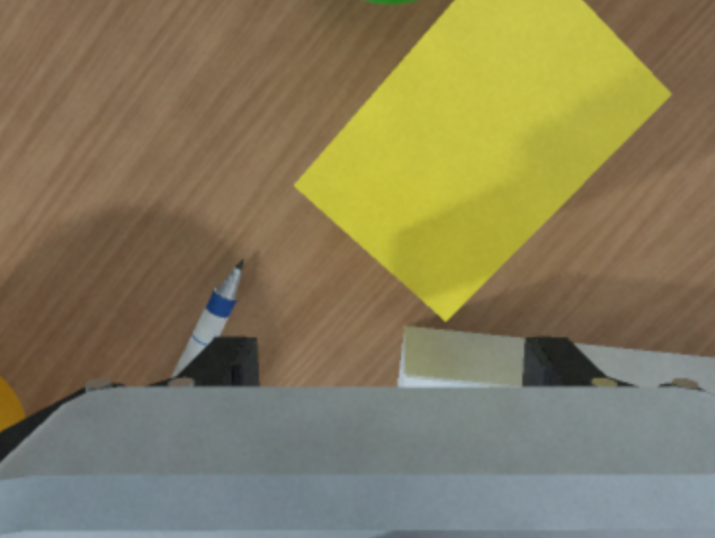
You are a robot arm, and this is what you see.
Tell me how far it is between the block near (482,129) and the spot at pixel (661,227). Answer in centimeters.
Approximately 11.7 cm
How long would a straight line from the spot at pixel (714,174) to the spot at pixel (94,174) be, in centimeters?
Approximately 23.8 cm
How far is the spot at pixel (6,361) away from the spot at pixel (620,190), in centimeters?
Approximately 26.0 cm
